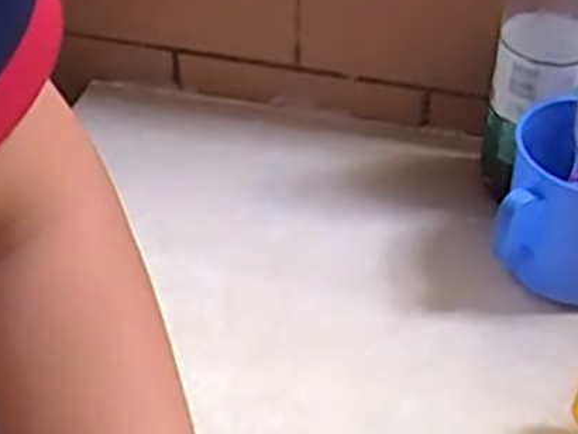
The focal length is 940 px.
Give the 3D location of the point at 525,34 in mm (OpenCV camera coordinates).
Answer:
(149, -115, 579)

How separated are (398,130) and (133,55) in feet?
0.69

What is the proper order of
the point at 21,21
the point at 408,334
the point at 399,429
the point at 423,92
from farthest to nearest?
the point at 423,92 → the point at 408,334 → the point at 399,429 → the point at 21,21

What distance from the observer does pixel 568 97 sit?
0.57 meters

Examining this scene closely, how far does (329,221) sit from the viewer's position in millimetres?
641

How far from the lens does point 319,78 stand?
27.61 inches

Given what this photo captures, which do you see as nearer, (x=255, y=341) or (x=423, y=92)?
(x=255, y=341)

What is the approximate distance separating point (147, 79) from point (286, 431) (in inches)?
13.31

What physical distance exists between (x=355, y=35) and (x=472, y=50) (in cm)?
8.8

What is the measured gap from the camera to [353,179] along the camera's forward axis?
26.52 inches

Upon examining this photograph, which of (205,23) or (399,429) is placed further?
(205,23)

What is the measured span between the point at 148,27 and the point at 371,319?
0.959 ft

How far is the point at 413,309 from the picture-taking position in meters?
0.57

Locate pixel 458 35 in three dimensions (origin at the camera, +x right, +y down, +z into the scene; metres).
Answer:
(0.118, -0.125, 0.639)

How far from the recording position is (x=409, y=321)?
1.856 ft

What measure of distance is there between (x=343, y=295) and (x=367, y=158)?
139 millimetres

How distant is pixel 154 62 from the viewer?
72.6cm

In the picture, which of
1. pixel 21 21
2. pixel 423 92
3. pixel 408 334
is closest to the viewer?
pixel 21 21

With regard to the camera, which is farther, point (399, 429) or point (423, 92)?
point (423, 92)

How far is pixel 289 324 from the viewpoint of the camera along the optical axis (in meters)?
0.56

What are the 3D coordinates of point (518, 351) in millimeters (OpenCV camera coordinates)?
(134, 79, 546)

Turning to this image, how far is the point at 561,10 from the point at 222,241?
0.860 feet

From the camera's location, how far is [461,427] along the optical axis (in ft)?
1.67
